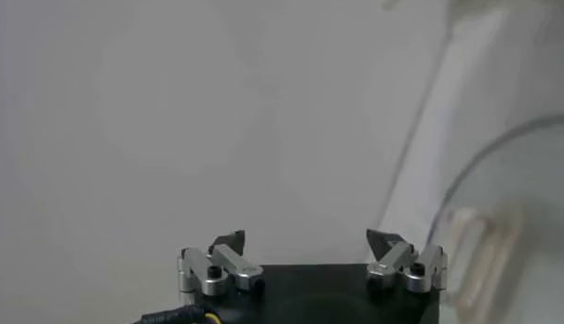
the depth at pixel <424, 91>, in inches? About 22.4 inches.
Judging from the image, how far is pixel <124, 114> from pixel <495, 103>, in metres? About 0.619 metres.
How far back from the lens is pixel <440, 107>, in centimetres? About 50.1 centimetres.
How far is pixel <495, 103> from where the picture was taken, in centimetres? About 36.4 centimetres.
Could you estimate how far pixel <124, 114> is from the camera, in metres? About 0.605 metres.
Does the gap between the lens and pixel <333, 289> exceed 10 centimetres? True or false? True.
